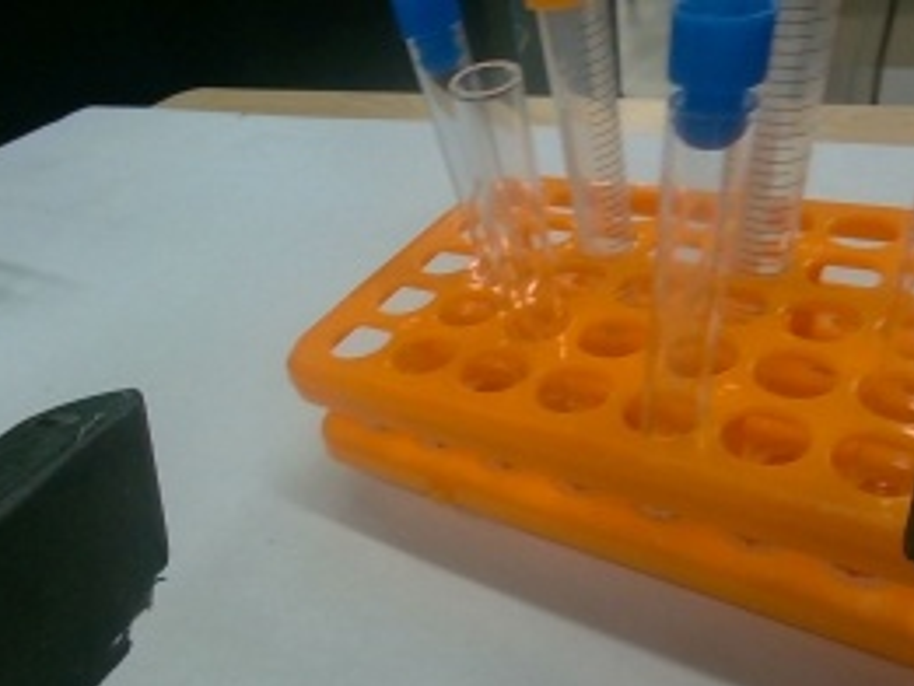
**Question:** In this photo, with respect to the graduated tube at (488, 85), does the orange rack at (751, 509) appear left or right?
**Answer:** right

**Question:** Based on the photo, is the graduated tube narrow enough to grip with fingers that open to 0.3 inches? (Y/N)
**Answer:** N

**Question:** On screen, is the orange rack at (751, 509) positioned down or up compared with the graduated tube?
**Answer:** down

